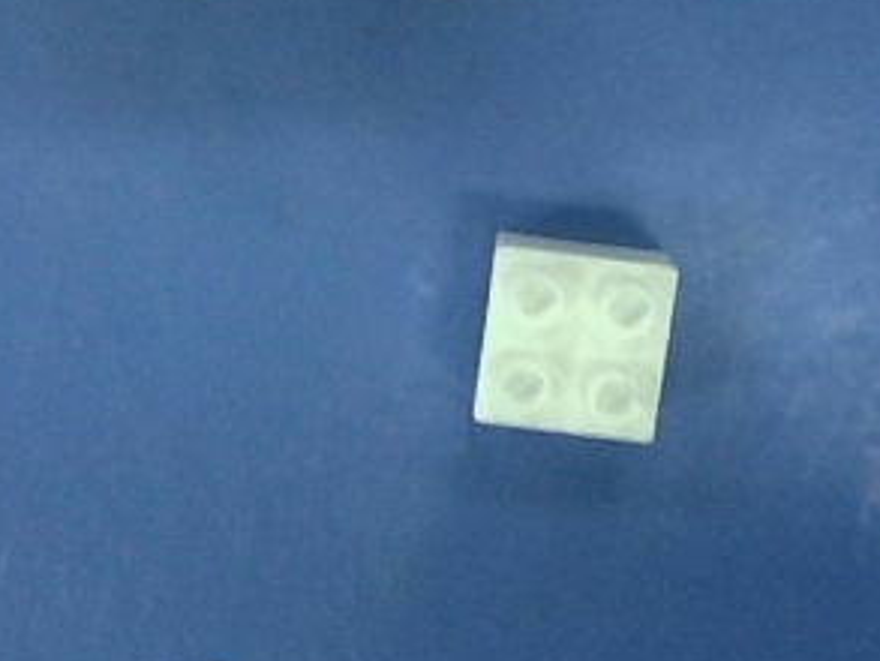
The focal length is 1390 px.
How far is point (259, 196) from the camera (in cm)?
26.6
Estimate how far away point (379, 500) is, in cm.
27.4
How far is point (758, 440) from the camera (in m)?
0.27
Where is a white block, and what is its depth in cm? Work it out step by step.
Location: (578, 316)
Opposite edges: (564, 431), (588, 243)
Size in the image = √((588 - 564)² + (431 - 243)²) = 190 px
Actual size ≈ 3.5 cm
Depth = focal length × actual size / size in the image = 1390 × 3.5 / 190 = 25.6 cm
